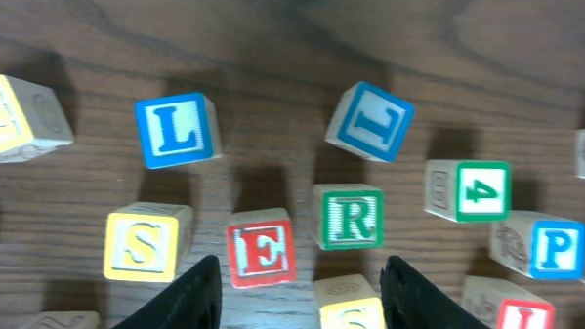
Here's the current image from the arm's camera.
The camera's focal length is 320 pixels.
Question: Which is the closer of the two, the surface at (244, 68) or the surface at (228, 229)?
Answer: the surface at (228, 229)

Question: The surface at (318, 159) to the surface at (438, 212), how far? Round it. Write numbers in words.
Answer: seven centimetres

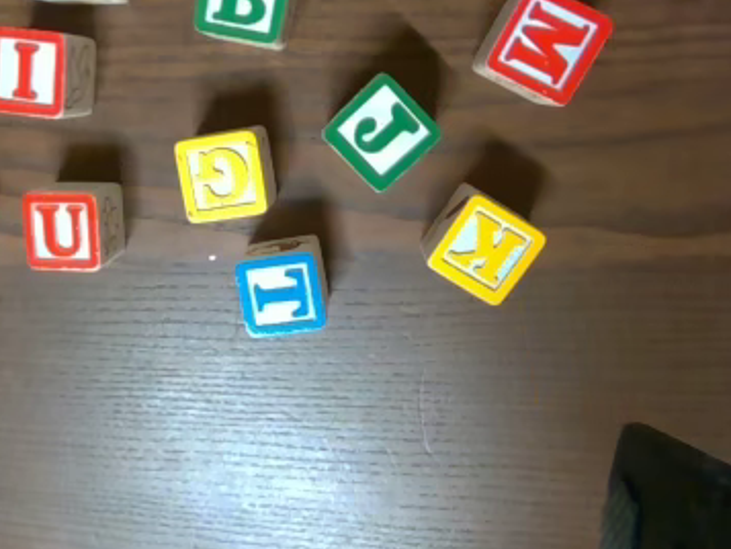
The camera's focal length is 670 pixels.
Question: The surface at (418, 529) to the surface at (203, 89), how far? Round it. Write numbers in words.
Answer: twenty-one centimetres

